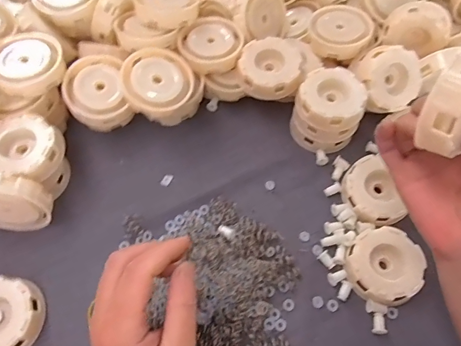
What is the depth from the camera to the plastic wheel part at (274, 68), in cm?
39.1
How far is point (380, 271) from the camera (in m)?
0.32
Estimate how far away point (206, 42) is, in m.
0.39
